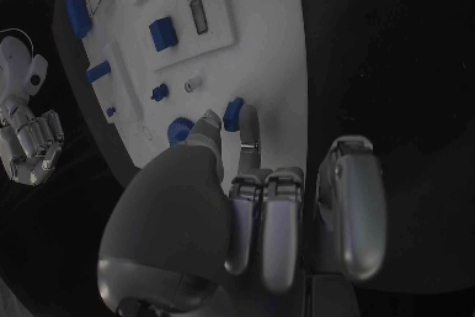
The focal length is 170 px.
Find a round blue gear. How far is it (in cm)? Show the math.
Position in the image: (179, 130)
Edges: (169, 144), (186, 118)
Apparent size = √((186 − 169)² + (144 − 118)²) = 31 px
Physical size ≈ 3.7 cm
Distance = focal length × physical size / apparent size = 170 × 3.7 / 31 = 20.3 cm
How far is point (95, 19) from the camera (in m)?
0.200
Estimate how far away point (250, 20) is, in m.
0.109
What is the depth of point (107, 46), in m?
0.196
